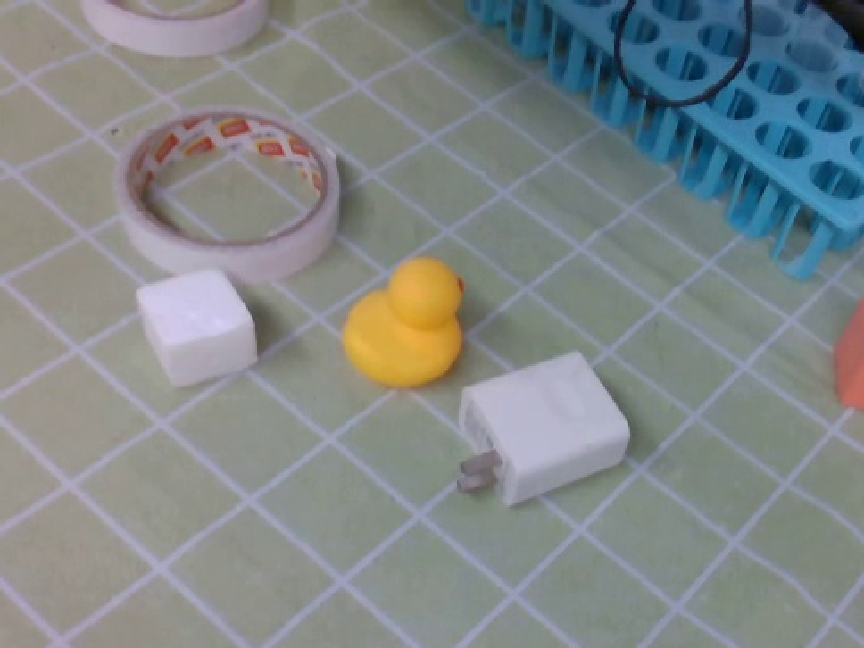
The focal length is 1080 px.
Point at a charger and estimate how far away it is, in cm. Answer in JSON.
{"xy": [545, 427], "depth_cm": 41.6}
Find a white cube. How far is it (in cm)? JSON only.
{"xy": [197, 316], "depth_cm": 41.6}
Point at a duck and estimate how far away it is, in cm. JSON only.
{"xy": [402, 338], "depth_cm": 43.6}
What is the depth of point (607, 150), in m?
0.56
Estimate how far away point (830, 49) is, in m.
0.55
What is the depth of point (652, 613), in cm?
41.2
